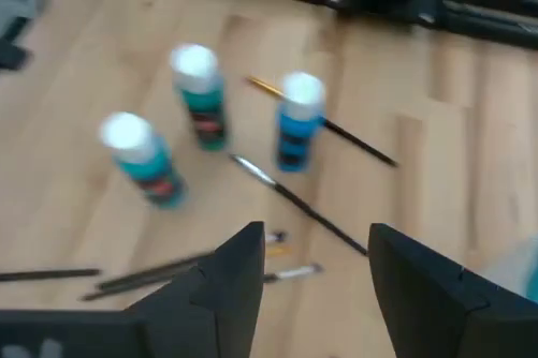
Prompt: If the arm picks up objects in order from the left of the image to the right, which does it grab first, the blue bottle @ (300, 110) or the small bottle @ (137, 145)?
Response: the small bottle

Prompt: If the gripper needs to reach the small bottle @ (137, 145), does it go left or right from the camera's viewpoint?
Response: left

